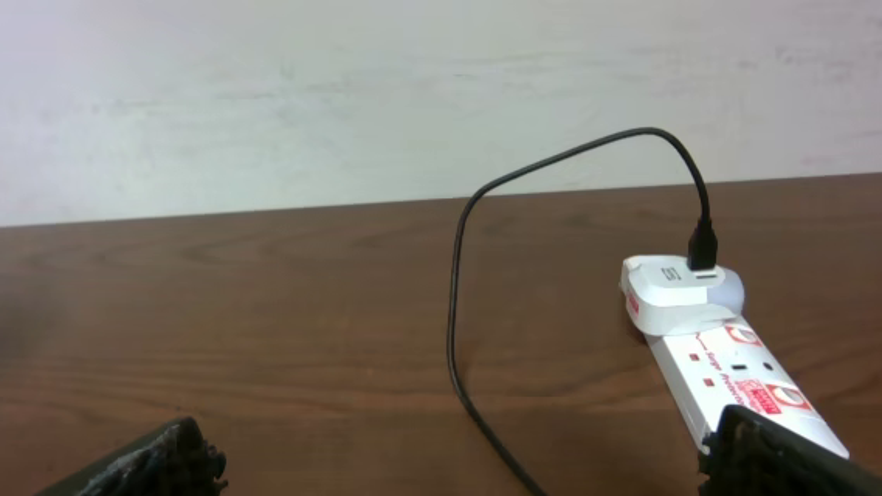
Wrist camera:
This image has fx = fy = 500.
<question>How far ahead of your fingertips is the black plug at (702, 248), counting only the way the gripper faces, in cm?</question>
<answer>23.4 cm</answer>
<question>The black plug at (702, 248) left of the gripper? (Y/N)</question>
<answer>N</answer>
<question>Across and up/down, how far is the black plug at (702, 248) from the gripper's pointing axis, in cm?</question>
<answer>right by 16.4 cm, down by 4.8 cm</answer>
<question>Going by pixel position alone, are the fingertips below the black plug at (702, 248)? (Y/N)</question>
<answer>Y</answer>
